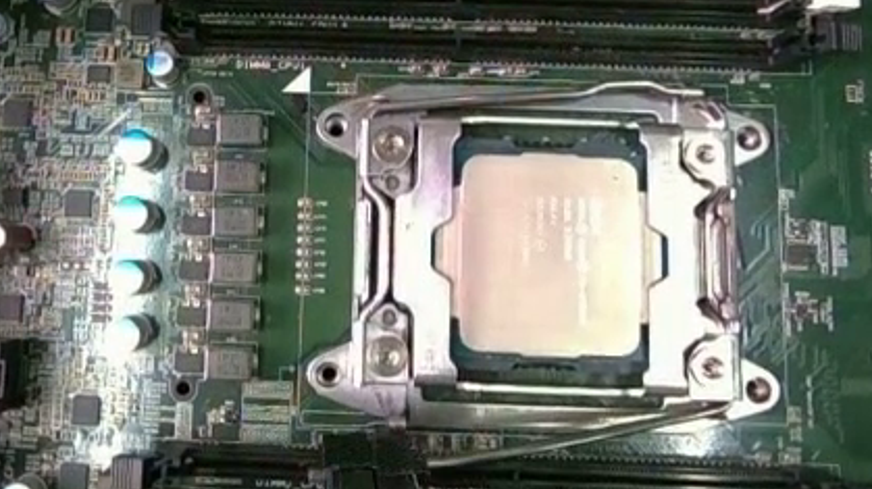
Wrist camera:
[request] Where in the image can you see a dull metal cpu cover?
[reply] [392, 163]
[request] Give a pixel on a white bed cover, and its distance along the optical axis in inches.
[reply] I can't answer that: there isn't a white bed cover in the photo.
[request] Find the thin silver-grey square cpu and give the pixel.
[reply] [554, 259]
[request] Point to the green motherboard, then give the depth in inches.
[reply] [73, 59], 7.7in
